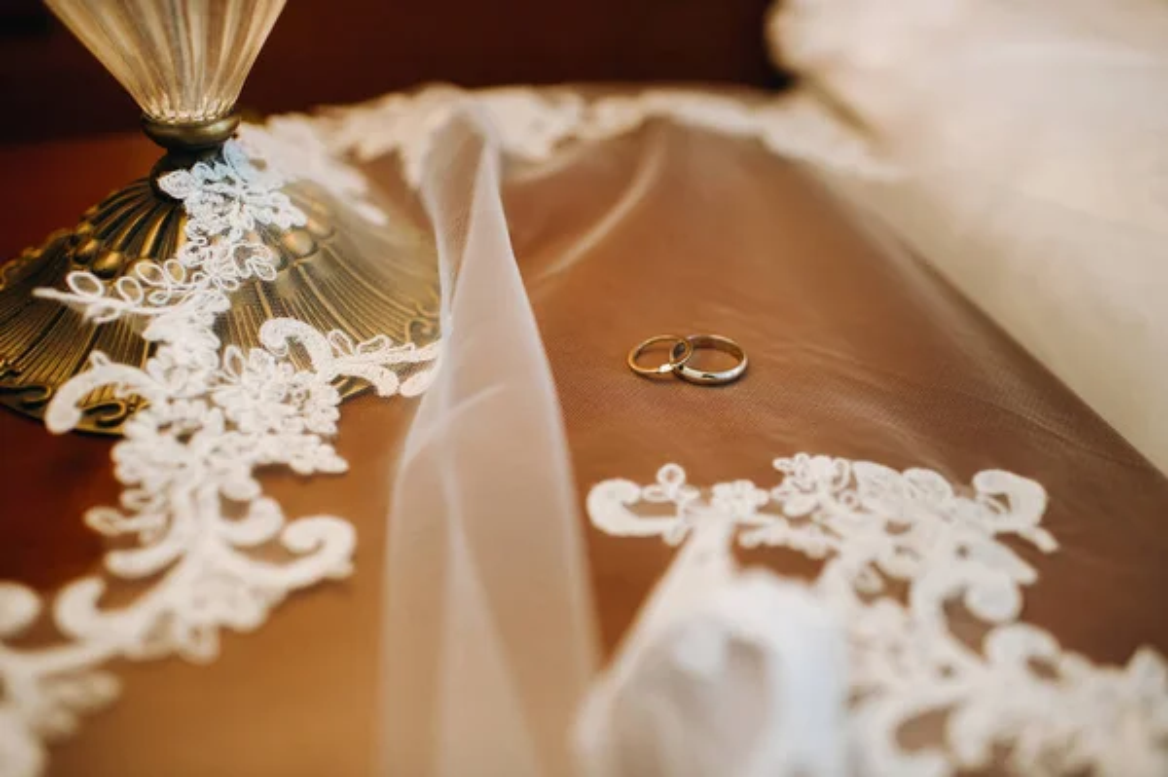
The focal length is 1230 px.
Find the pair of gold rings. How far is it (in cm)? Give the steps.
Position in the image: (684, 357)
Opposite edges: (629, 357), (744, 361)
Span in pixels = √((744 - 629)² + (361 - 357)²) = 115 px
Real span ≈ 3.4 cm
Distance from the camera = focal length × real span / span in pixels = 1230 × 3.4 / 115 = 36.4 cm
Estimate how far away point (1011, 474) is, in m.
0.323
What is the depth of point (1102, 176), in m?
0.381
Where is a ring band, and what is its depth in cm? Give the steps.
Position in the image: (713, 374)
Opposite edges: (678, 367), (744, 357)
Span in pixels = √((744 - 678)² + (367 - 357)²) = 67 px
Real span ≈ 1.9 cm
Distance from the camera = focal length × real span / span in pixels = 1230 × 1.9 / 67 = 34.9 cm
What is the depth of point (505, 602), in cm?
27.4
